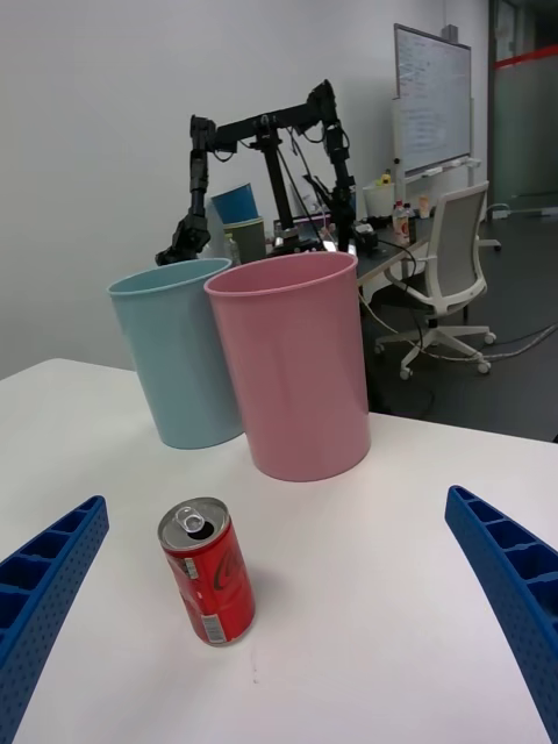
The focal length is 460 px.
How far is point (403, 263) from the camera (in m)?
2.479
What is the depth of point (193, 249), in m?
1.081
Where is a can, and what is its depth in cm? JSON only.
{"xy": [209, 569], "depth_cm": 31.4}
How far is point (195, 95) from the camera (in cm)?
199.9
